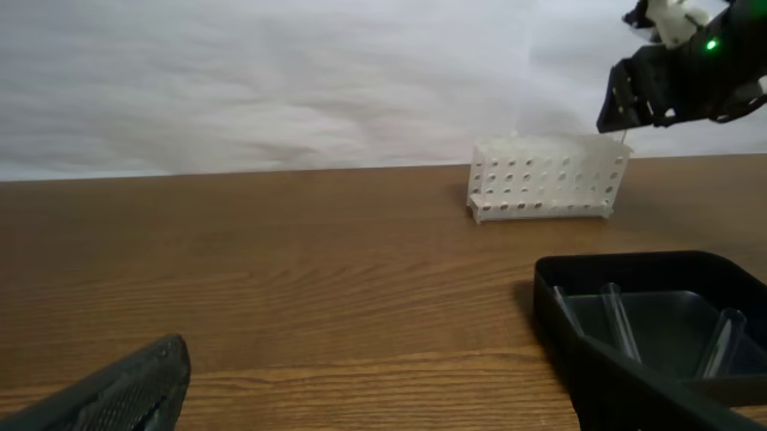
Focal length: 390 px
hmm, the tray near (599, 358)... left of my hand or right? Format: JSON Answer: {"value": "right"}
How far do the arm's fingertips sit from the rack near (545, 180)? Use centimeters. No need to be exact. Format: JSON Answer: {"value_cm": 44}
